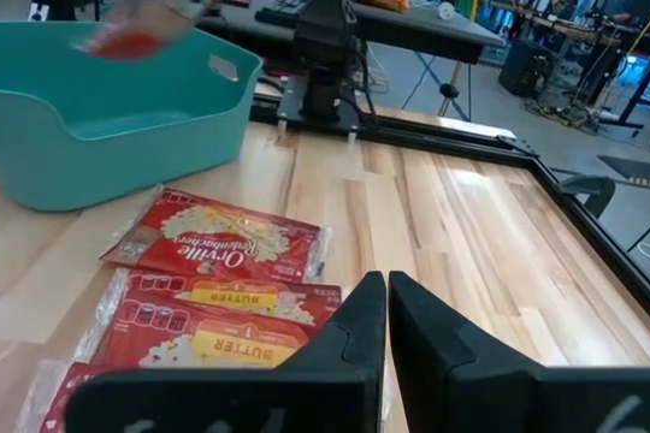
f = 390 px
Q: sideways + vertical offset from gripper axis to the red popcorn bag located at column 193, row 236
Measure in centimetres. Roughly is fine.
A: Go 15 centimetres left and 8 centimetres down.
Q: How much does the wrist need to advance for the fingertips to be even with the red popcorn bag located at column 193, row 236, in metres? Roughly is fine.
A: About 0.21 metres, forward only.
